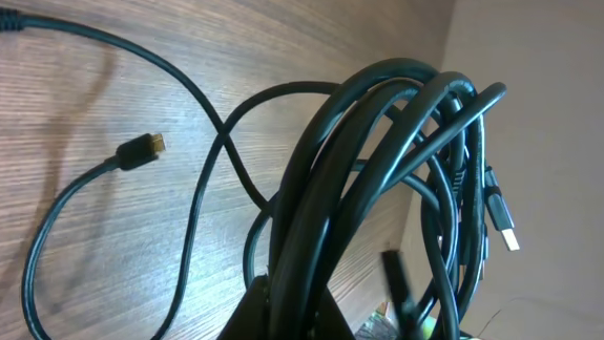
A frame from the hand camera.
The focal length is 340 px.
1. How far away does the point at <533, 272> sit from the point where this was shot, in centimeters? Answer in a sentence.
The image puts the point at <533, 272> at a depth of 72.8cm.
2. Checking: how far is the point at <578, 66> from the point at <63, 213>, in centimeters? Answer in a sentence.
The straight-line distance between the point at <578, 66> and the point at <63, 213> is 83.9cm.
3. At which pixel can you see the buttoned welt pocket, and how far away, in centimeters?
This photo doesn't show any buttoned welt pocket.
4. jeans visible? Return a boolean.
false
